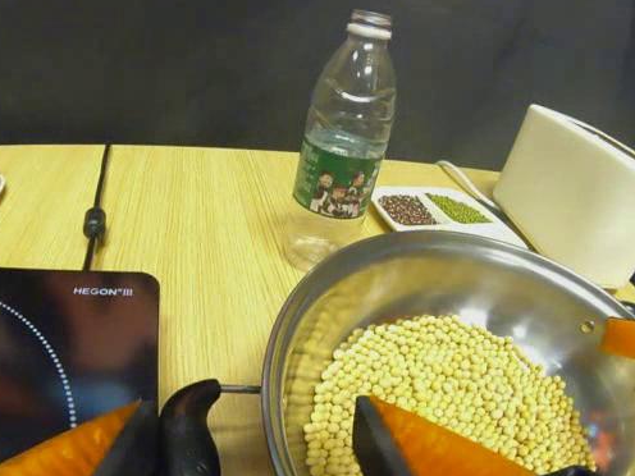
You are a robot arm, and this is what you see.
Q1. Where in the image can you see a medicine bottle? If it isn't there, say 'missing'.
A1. missing

Q2. Does the steel pot at column 452, row 284 lie beyond 20 inches of the camera? Write 1 for yes and 0 for no. If it isn't there, say 'missing'.
A2. 0

Q3. What distance is there between the point at column 482, row 460 and the point at column 268, row 218 (inches)? Use a full sentence.
A3. The Euclidean distance from the point at column 482, row 460 to the point at column 268, row 218 measures 13.4 inches.

